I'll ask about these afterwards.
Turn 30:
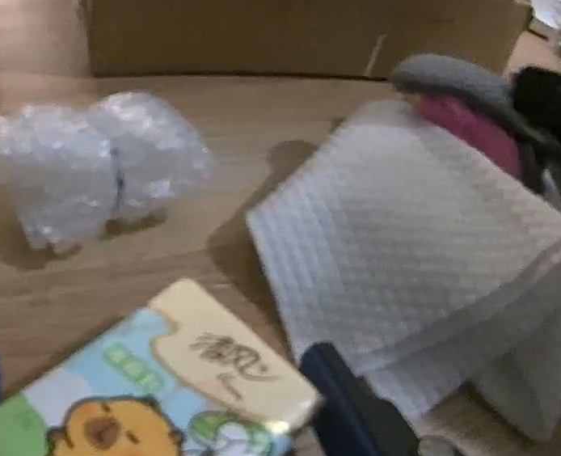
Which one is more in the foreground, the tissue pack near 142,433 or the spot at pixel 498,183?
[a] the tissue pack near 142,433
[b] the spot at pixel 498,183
a
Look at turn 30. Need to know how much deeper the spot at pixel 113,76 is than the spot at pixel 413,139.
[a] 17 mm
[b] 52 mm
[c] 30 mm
b
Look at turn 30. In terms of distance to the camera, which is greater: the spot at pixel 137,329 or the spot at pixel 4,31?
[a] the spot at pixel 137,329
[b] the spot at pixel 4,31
b
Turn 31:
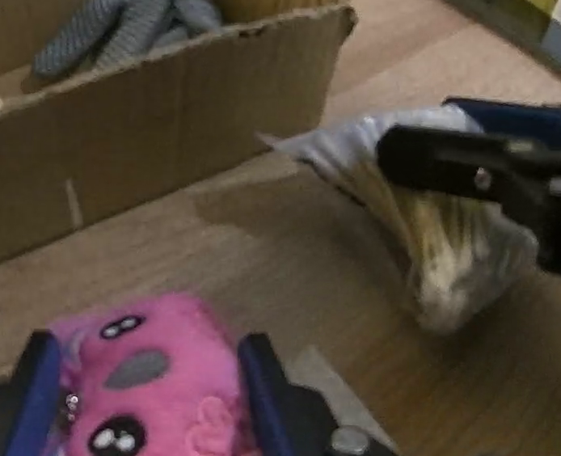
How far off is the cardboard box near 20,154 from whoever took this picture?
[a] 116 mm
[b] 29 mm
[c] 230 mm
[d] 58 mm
a
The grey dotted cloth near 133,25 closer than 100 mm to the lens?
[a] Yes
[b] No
b
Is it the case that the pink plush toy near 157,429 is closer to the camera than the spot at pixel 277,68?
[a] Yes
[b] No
a
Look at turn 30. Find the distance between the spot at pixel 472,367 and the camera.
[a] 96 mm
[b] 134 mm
b
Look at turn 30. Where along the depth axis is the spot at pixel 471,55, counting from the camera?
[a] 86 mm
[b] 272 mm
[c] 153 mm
b
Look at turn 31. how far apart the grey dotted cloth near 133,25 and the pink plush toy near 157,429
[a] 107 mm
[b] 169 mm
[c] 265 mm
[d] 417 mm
b
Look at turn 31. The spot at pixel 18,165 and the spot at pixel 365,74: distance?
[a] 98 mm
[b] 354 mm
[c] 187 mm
c
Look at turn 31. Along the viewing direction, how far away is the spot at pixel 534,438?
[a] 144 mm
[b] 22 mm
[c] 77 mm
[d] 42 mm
a
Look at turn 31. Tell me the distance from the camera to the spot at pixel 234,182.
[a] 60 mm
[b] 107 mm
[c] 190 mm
c
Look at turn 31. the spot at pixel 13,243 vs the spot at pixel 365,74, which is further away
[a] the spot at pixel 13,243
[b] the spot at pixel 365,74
b
